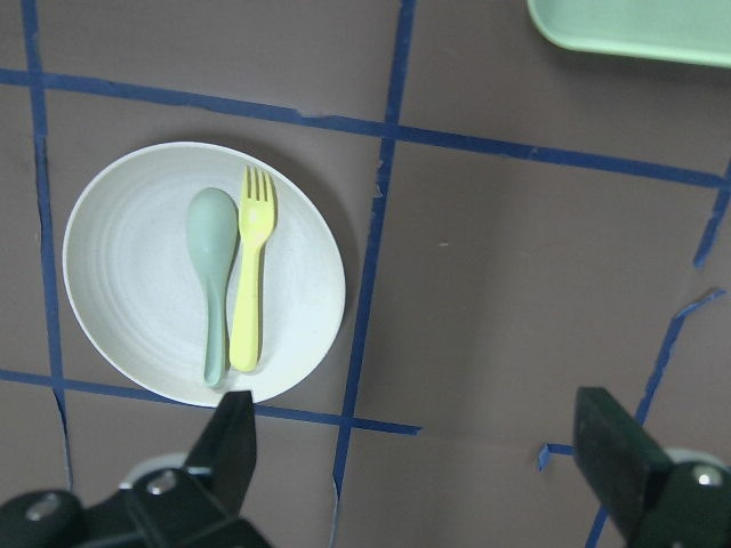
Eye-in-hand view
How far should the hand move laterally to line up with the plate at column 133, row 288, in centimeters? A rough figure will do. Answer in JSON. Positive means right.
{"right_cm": -20}
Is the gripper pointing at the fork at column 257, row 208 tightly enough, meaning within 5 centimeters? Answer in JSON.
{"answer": false}
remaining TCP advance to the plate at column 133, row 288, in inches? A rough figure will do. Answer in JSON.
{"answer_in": 9}
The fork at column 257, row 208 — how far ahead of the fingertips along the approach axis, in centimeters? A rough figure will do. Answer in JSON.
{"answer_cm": 22}
